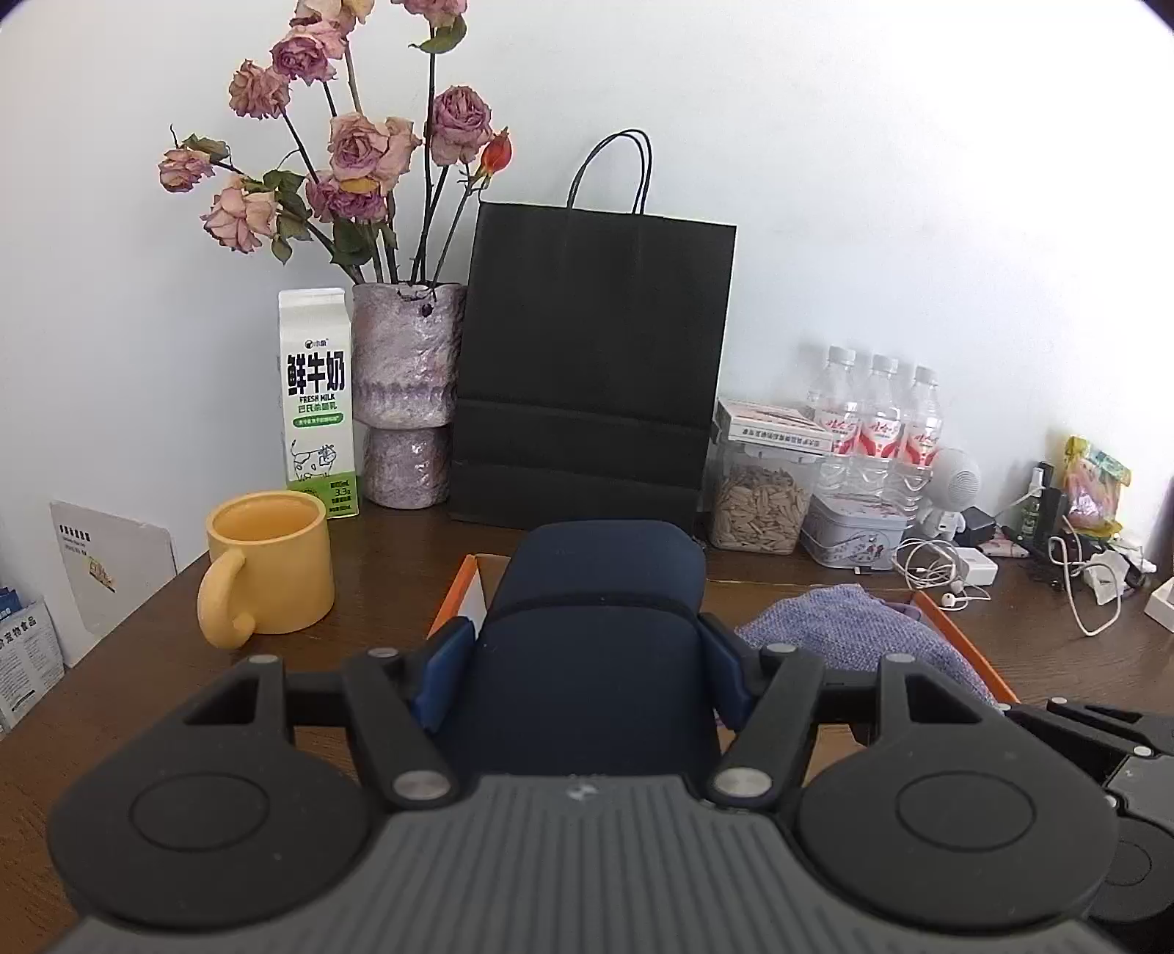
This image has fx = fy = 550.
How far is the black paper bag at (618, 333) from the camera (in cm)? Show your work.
Actual span ≈ 24.9 cm
Endpoints: (465, 314), (721, 347)
Span in the image = √((721 - 465)² + (347 - 314)²) = 258 px
Distance = focal length · actual span / span in the image = 550 · 24.9 / 258 = 53.1 cm
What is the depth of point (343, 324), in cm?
47.6
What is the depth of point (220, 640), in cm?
28.8
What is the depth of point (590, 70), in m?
0.502
